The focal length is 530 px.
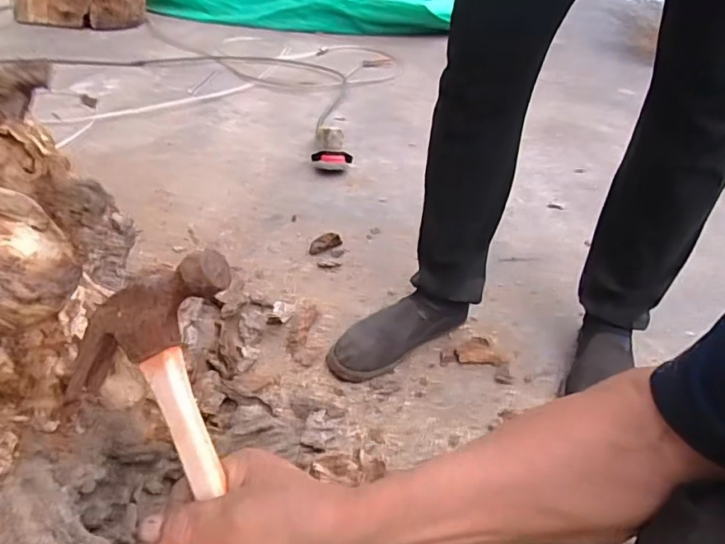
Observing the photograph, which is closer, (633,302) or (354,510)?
(354,510)

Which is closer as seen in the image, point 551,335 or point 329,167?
point 551,335

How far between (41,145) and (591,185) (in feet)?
4.504

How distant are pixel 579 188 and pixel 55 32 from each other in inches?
85.51

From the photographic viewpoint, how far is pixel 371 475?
689 mm

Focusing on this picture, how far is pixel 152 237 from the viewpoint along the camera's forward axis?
1108 mm

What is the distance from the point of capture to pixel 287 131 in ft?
5.234

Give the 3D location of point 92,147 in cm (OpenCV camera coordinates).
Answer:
(-71.6, -33.2, 143.8)

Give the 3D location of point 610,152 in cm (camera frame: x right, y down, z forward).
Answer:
(79.8, -38.6, 169.6)

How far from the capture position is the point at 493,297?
1020mm

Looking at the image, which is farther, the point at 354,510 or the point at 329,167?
the point at 329,167

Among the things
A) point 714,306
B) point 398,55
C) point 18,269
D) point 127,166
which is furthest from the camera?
point 398,55

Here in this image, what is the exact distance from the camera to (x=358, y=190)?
133.4 cm

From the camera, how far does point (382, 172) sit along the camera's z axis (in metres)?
1.447

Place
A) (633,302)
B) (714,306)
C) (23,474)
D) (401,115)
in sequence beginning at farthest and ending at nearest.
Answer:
(401,115) > (714,306) > (633,302) > (23,474)

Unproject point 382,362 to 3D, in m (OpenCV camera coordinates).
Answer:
(0.033, 0.143, 0.842)

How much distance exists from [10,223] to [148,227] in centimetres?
95.6

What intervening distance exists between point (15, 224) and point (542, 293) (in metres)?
0.954

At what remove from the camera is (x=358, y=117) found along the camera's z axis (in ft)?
5.636

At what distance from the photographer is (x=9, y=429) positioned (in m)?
0.320

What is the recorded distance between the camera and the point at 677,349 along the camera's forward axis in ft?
3.086

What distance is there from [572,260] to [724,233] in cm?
50.4

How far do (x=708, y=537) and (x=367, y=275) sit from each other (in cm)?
80.0
